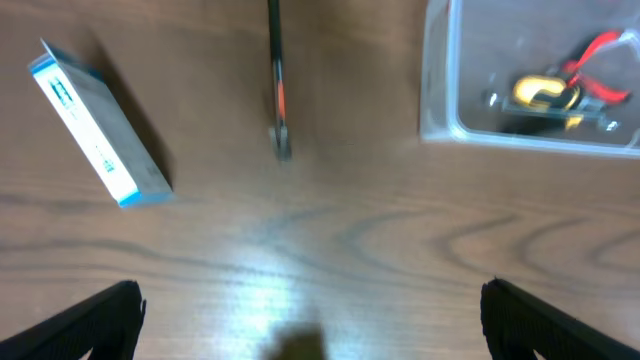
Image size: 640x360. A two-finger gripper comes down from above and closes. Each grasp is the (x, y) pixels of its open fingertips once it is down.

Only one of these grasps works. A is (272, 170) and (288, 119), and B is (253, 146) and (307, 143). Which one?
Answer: B

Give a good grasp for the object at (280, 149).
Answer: [[262, 146], [298, 144]]

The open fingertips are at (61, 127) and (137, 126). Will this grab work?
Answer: Yes

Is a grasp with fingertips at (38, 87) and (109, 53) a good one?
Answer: No

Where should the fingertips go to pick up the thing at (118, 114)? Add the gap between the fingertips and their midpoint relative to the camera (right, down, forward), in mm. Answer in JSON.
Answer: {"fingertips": [[69, 152], [137, 112]], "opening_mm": 69, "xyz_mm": [-198, -44, 292]}

